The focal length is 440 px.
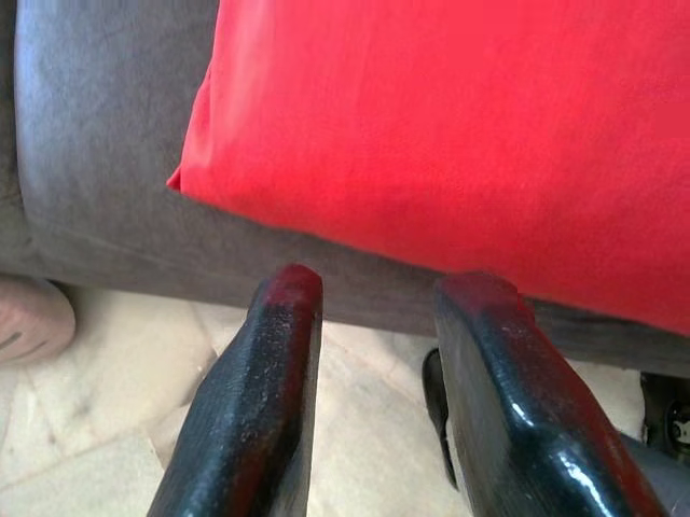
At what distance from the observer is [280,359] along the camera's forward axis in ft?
0.206

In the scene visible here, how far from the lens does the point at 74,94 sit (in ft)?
0.813

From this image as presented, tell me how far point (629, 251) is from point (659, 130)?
3.7cm

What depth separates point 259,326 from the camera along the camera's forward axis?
0.069 metres

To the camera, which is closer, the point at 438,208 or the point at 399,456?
the point at 438,208

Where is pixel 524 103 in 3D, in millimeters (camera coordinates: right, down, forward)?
(54, -46, 130)

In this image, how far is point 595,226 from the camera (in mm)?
136

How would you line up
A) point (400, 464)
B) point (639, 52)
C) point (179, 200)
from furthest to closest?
point (400, 464) → point (179, 200) → point (639, 52)

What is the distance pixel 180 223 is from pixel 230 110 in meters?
0.097

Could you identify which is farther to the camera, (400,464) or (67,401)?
(67,401)

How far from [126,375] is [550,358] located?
0.785 metres

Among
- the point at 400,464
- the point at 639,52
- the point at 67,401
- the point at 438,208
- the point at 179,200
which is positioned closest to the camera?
the point at 639,52

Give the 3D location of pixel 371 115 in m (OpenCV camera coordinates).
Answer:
(0.009, -0.048, 0.147)

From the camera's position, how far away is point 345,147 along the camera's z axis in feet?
0.503

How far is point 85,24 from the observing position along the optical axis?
24.3cm

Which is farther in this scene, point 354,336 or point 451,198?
point 354,336

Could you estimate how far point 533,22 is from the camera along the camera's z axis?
12.3cm

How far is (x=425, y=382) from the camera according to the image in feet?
2.032

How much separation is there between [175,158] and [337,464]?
53.6 centimetres

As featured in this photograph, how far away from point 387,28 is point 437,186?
0.053 meters

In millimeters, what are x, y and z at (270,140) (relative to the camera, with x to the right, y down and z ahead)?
(-28, -44, 164)

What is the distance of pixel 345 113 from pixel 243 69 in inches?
1.84

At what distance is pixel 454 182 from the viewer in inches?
5.64
